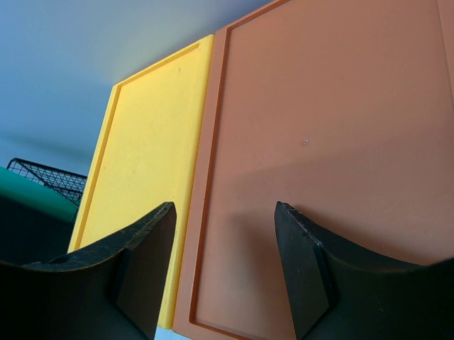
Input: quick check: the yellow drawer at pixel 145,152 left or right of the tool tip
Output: Looks like left.
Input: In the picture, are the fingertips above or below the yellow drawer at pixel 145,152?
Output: In the picture, the fingertips are below the yellow drawer at pixel 145,152.
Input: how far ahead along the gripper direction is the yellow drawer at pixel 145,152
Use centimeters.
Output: About 10.4 centimeters, forward only.
